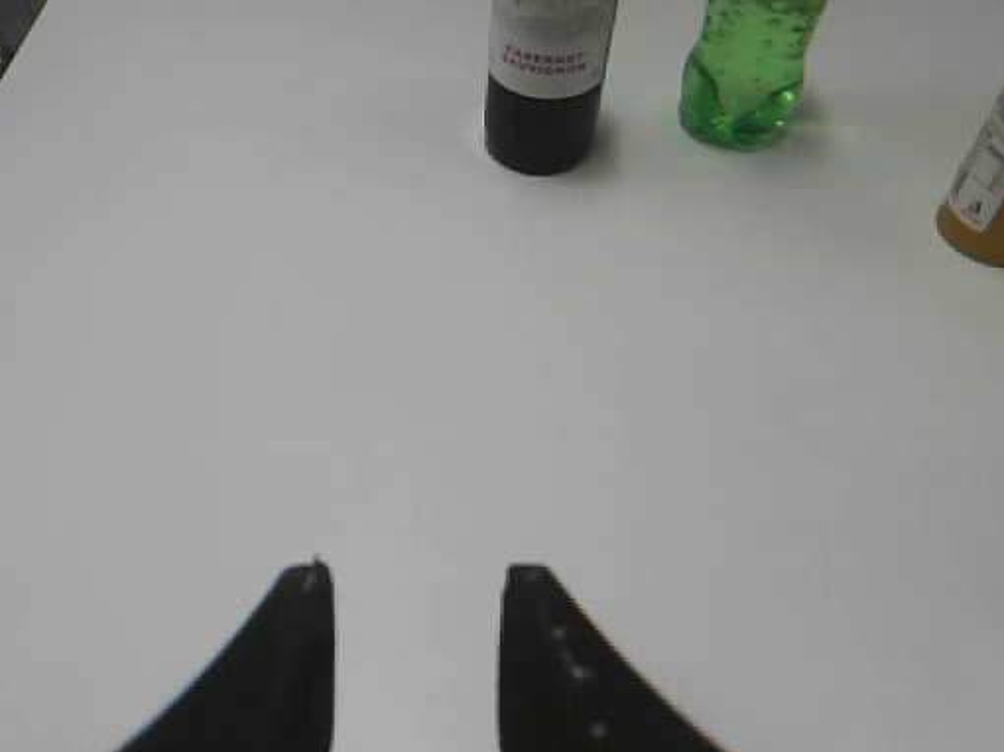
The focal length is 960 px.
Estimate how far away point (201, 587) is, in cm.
38.8
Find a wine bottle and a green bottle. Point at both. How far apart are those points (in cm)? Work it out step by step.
Wine bottle: pixel (552, 56), depth: about 49.7 cm
Green bottle: pixel (753, 46), depth: about 52.0 cm
Gap in the image plane: about 11.1 cm
Depth gap = 52.0 - 49.7 = 2.3 cm
Distance = sqrt(gap in the image plane^2 + depth gap^2) = sqrt(11.1^2 + 2.3^2) = 11.3 cm
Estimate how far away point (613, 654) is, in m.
0.10
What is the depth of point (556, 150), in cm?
54.0
